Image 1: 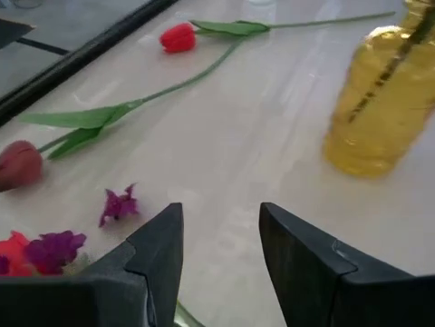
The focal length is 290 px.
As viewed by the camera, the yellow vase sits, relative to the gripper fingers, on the right.
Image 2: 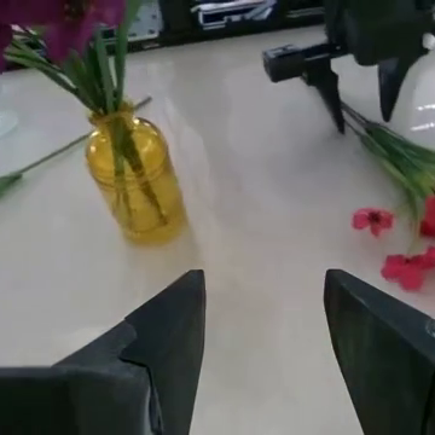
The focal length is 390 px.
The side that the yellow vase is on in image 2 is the left.
